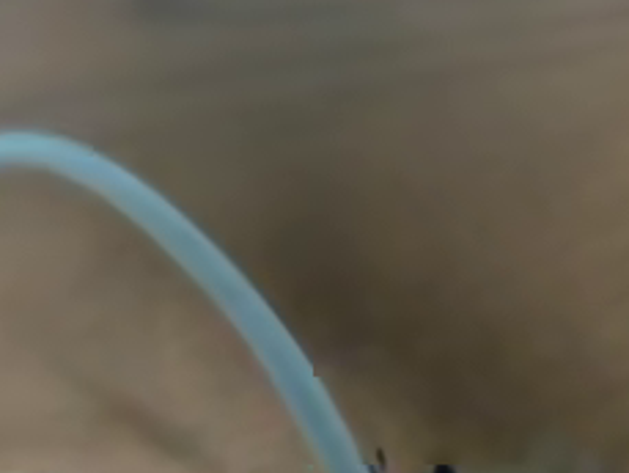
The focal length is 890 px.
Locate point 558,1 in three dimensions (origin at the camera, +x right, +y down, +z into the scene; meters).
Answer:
(0.101, -0.097, 0.362)

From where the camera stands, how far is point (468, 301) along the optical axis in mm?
314

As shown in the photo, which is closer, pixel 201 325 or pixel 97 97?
pixel 201 325

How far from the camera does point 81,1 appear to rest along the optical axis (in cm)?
34.7

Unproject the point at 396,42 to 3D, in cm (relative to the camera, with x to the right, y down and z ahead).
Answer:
(3.3, -7.6, 34.9)

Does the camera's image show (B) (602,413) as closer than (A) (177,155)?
Yes

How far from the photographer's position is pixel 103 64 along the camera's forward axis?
338mm

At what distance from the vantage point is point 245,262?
1.029 feet

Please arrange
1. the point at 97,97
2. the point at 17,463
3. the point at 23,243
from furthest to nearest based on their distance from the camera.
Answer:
the point at 97,97, the point at 23,243, the point at 17,463

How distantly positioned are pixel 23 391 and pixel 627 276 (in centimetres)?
21.3

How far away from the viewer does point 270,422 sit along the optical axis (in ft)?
0.967

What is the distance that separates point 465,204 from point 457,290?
0.109 ft

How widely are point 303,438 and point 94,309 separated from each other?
0.082 meters

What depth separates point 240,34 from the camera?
0.346 metres

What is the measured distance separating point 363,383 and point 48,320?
10.7 centimetres

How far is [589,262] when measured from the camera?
1.056 ft

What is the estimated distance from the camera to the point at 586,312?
1.033 ft
